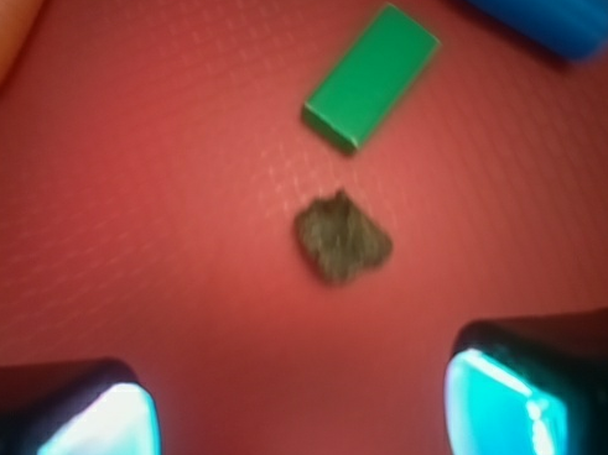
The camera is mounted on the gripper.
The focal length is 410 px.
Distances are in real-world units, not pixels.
| point 144,240 to point 123,241 dist | 0.4 in |
| point 581,0 to point 348,434 dist | 8.4 in |
| point 130,214 to point 192,208 dist | 1.0 in |
| point 123,241 z-depth | 6.8 in |
| sensor-to-point 130,214 distance | 6.8 in |
| viewer distance to point 348,434 | 6.7 in |
